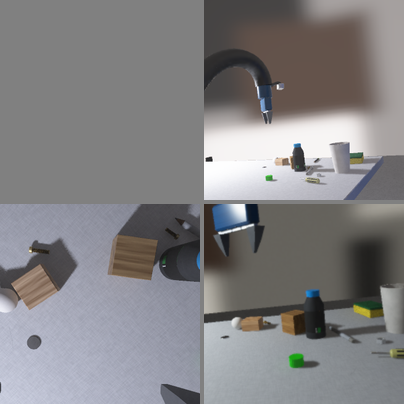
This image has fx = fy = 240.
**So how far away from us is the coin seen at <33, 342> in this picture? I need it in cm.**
35.0 cm

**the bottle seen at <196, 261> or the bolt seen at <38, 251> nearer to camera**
the bottle

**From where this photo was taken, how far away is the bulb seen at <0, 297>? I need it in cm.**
30.8 cm

